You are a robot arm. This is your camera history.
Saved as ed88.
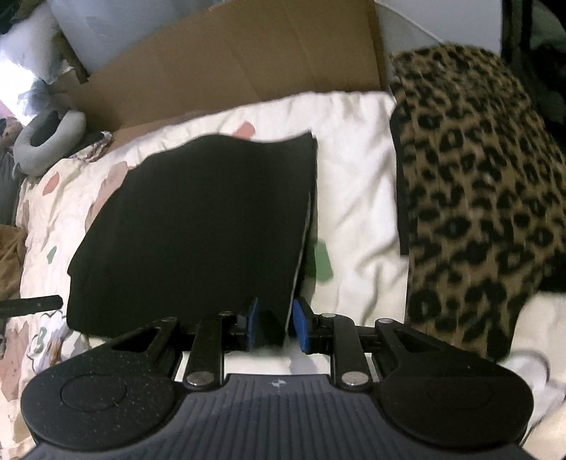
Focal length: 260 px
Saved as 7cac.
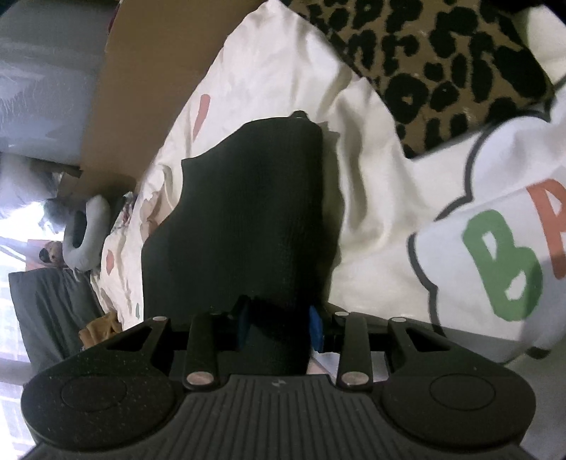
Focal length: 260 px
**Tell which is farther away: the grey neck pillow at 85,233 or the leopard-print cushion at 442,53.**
Looks like the grey neck pillow.

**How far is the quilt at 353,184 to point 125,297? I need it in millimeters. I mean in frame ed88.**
Somewhere around 273 mm.

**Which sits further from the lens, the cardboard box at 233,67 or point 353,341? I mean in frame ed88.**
The cardboard box at 233,67 lies farther out.

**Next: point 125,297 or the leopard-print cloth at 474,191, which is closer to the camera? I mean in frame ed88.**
The leopard-print cloth at 474,191, by the look of it.

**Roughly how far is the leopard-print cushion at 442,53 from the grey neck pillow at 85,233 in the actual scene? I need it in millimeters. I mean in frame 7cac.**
Around 938 mm, point to point.

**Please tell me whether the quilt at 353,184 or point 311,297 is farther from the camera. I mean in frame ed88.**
The quilt at 353,184 is more distant.

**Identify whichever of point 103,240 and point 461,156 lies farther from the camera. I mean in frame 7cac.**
Point 103,240 lies farther out.

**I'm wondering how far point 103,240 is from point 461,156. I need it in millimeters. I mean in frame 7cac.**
I get 888 mm.

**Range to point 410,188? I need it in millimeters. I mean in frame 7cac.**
Its depth is about 121 mm.

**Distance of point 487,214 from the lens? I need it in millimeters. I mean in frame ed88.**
Close to 149 mm.

